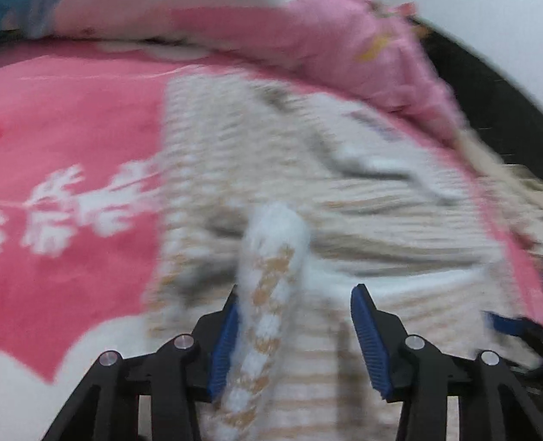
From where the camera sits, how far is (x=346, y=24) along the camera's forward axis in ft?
1.223

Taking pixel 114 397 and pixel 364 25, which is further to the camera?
pixel 364 25

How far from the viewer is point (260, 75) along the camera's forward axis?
1.216 feet

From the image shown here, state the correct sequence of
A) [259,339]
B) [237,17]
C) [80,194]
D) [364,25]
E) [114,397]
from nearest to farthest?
[114,397] → [259,339] → [80,194] → [237,17] → [364,25]

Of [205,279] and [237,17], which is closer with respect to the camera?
[205,279]

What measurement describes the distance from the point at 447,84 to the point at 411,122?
0.729m

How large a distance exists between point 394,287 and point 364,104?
0.457 meters

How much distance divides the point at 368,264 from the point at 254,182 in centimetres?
9.0

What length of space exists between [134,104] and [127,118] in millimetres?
25

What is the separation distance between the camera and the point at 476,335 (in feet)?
0.538

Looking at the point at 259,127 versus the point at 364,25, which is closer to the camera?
the point at 259,127

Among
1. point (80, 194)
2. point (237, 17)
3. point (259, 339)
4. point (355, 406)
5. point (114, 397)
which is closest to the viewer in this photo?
point (114, 397)

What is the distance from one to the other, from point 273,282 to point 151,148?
0.155 metres

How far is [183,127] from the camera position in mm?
166

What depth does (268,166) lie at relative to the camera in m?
0.165

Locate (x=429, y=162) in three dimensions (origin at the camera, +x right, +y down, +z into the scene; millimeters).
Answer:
(231, -89, 333)

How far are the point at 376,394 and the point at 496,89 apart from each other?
1237 millimetres

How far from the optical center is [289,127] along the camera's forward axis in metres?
0.194

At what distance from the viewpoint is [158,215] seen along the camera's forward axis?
15.4 cm

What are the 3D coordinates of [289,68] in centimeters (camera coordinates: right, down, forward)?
(2.8, -28.2, 43.3)

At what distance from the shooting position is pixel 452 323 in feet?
0.524

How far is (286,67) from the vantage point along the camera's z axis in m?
0.428

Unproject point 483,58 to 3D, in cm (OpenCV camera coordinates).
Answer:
(92.8, -75.5, 73.0)
